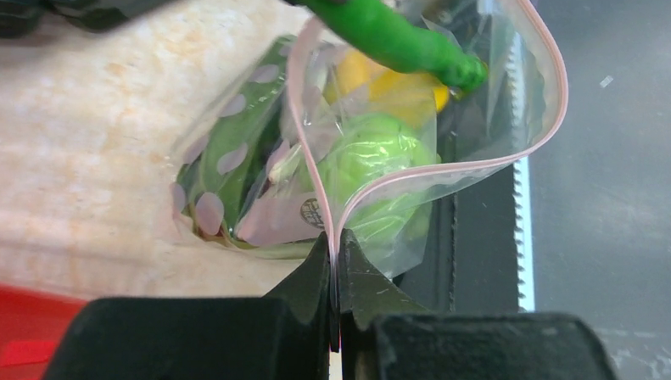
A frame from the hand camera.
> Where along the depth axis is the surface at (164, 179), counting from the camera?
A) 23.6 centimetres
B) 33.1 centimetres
B) 33.1 centimetres
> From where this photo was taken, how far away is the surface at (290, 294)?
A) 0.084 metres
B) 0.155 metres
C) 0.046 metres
A) 0.084 metres
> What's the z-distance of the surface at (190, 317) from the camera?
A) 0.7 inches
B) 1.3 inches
B) 1.3 inches
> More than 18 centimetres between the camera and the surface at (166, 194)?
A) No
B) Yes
B) Yes
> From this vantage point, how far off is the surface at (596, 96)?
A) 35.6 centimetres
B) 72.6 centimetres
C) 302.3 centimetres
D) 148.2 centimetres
A) 35.6 centimetres
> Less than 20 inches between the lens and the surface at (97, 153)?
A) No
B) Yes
B) Yes
